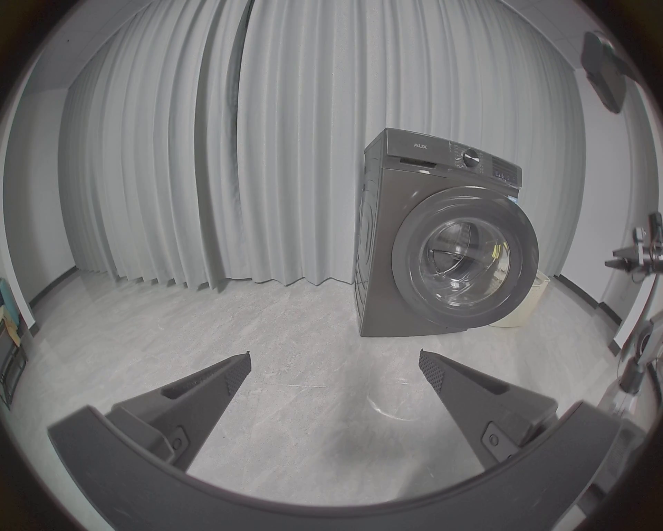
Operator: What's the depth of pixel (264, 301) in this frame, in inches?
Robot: Around 40.8 inches.
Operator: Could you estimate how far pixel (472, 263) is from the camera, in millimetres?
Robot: 609 millimetres from the camera.
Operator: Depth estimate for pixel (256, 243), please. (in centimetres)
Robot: Around 109.6 centimetres.
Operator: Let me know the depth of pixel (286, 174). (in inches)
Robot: Estimated at 37.0 inches.
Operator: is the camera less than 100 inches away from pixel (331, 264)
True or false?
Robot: true
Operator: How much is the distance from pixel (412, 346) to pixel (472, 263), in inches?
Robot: approx 18.0 inches
